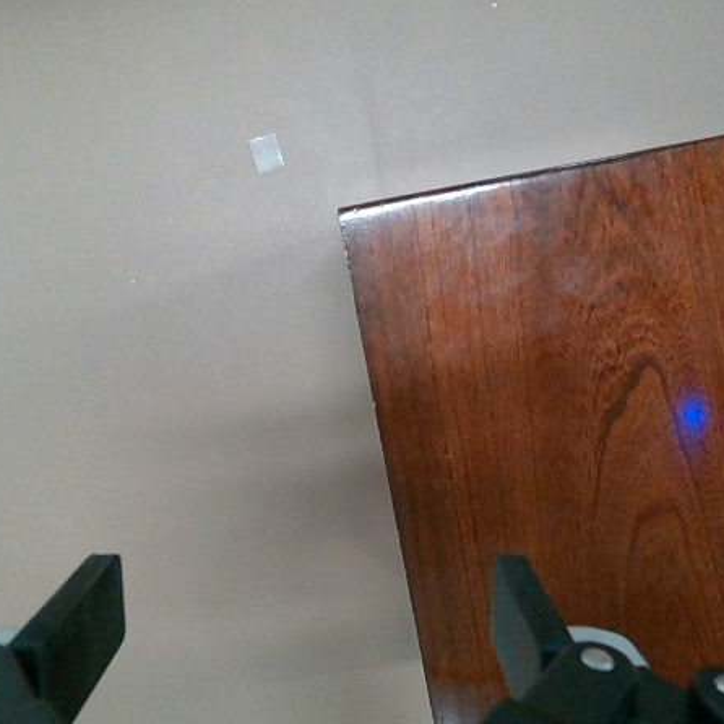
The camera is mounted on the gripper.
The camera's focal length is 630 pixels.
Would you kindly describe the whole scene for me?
A reddish-brown wooden surface with a glossy finish and visible grain fills the right side, with a small blue glow on it. The rest is a plain greyish-beige surface with a small pale square patch near the top. Dark gripper fingers appear at the bottom left and bottom right.

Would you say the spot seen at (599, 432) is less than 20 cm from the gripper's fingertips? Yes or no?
No

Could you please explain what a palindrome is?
A palindrome is a word or phrase that reads the same forwards and backwards, such as "level".

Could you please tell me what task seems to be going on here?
No particular task is clear, as the open gripper is simply positioned above the scene without handling anything.

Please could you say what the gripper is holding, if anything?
Nothing; it appears empty.

